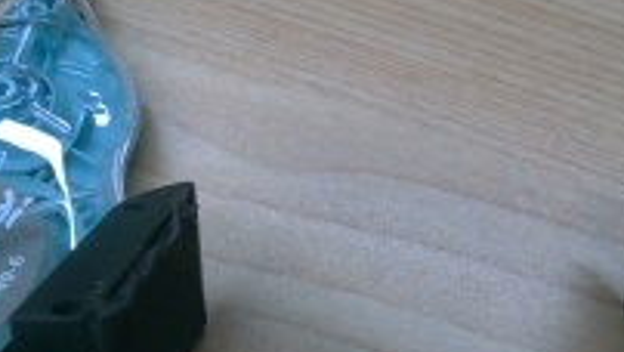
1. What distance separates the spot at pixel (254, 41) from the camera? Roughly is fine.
Depth: 135 millimetres.
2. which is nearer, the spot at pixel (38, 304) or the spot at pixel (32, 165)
That's the spot at pixel (38, 304).
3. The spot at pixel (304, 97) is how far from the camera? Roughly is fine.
About 128 millimetres.
